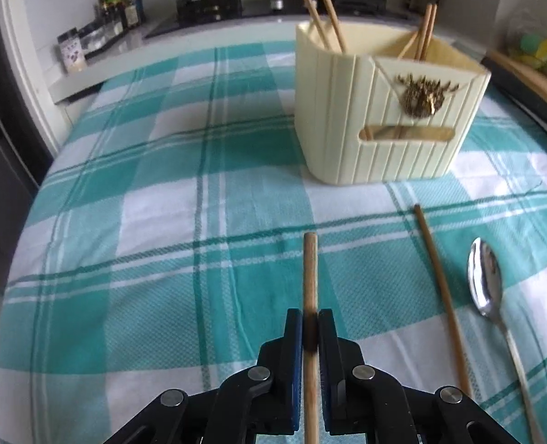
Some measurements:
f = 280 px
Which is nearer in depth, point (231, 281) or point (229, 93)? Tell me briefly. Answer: For point (231, 281) versus point (229, 93), closer to the camera is point (231, 281).
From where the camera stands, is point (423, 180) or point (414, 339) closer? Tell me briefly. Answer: Comparing point (423, 180) and point (414, 339), the smaller distance from the camera belongs to point (414, 339).
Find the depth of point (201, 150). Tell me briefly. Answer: From the lens, point (201, 150) is about 304 mm away.
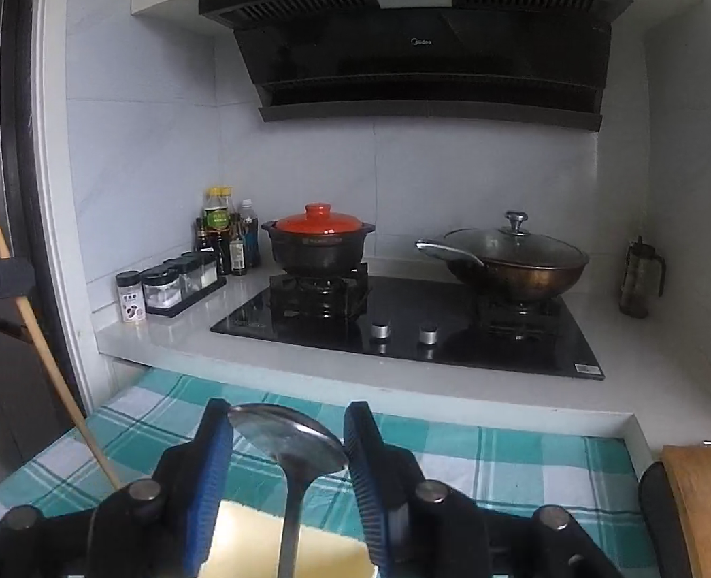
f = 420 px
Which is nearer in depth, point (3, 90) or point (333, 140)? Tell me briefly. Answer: For point (3, 90) versus point (333, 140), closer to the camera is point (3, 90).
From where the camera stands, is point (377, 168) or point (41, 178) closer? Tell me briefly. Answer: Comparing point (377, 168) and point (41, 178), the smaller distance from the camera belongs to point (41, 178).
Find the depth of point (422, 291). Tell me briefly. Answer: From the lens, point (422, 291) is about 1030 mm away.
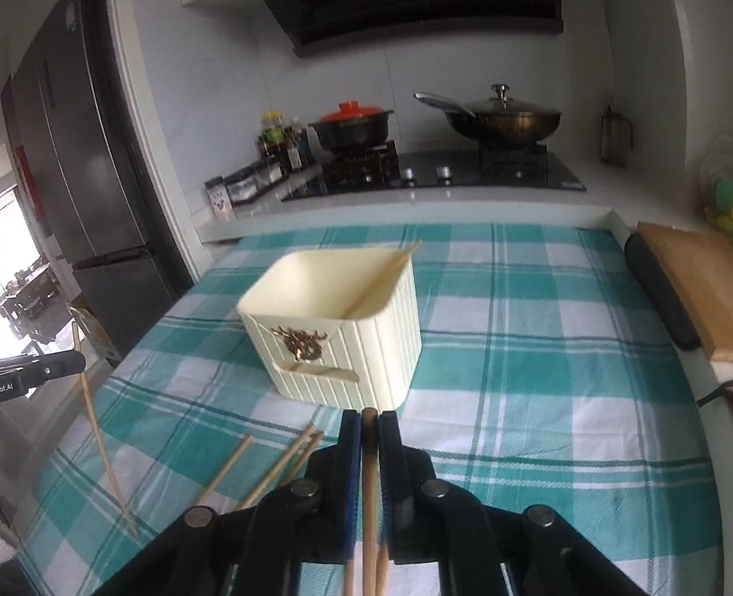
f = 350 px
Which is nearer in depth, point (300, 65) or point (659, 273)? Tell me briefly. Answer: For point (300, 65) versus point (659, 273), closer to the camera is point (659, 273).
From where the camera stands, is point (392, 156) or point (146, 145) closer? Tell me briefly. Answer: Comparing point (392, 156) and point (146, 145), the smaller distance from the camera belongs to point (146, 145).
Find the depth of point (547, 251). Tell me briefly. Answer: From the lens, point (547, 251) is about 551 mm away.
